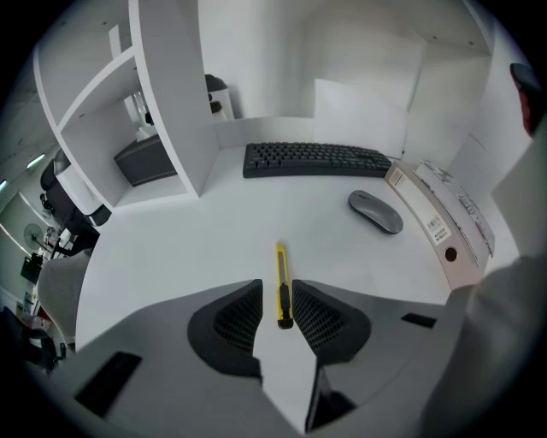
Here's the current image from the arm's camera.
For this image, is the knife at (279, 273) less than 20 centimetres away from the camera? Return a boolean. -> true
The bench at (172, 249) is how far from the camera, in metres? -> 0.159 metres
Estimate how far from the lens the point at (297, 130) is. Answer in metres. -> 0.335 metres
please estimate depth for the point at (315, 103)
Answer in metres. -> 0.282 metres
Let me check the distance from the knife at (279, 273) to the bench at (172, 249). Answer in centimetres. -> 16.1 centimetres
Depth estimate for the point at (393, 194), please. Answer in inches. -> 9.4 inches
